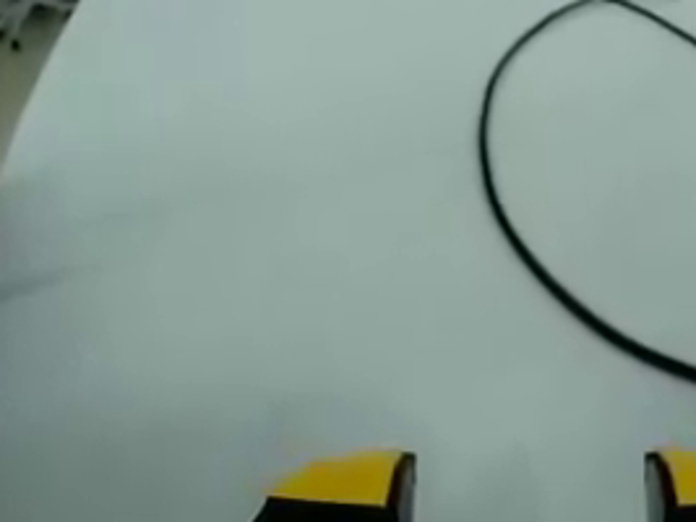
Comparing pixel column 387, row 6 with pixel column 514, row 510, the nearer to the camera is pixel column 514, row 510.
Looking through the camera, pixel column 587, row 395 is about 23.4 centimeters away.
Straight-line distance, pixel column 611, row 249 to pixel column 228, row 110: 29.4 centimeters.
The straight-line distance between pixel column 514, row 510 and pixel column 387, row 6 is 46.3 centimeters.
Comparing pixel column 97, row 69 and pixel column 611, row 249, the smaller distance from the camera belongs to pixel column 611, row 249.
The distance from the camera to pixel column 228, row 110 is 41.1 centimeters.
